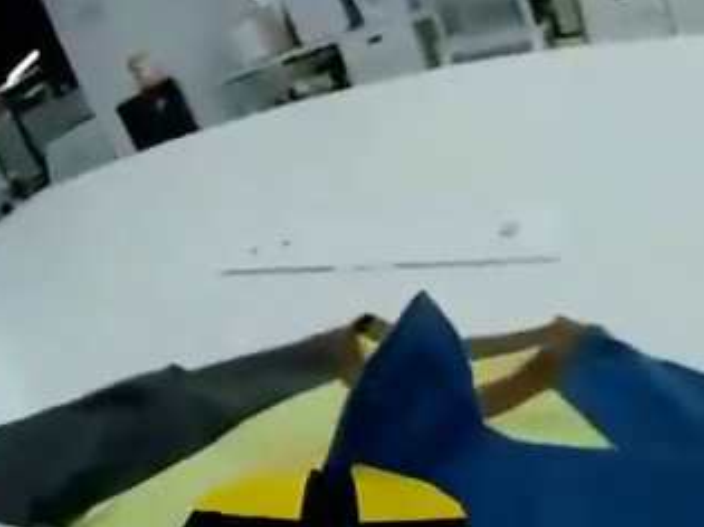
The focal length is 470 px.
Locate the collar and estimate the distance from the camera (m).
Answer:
(517, 360), 0.228 m

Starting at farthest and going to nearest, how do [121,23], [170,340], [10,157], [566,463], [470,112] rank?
1. [10,157]
2. [121,23]
3. [470,112]
4. [170,340]
5. [566,463]

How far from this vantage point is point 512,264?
0.30m

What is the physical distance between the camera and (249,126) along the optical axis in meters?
0.93

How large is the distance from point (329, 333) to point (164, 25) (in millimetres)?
2842

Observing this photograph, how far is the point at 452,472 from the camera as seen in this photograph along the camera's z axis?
176mm

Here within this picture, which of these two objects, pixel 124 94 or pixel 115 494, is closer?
pixel 115 494

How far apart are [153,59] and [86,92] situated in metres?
0.74

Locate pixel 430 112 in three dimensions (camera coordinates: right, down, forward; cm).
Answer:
(10.7, -20.1, 60.8)

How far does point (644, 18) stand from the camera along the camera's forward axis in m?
1.54

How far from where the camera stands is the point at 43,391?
0.35m

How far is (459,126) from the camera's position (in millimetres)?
529

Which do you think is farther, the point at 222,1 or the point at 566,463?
the point at 222,1

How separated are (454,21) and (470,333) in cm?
202.6

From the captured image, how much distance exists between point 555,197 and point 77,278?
0.57 metres

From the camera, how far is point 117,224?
2.281 ft

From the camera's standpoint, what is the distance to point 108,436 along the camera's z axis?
0.897 feet

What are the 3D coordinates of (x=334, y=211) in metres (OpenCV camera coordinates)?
(-0.017, -0.050, 0.454)
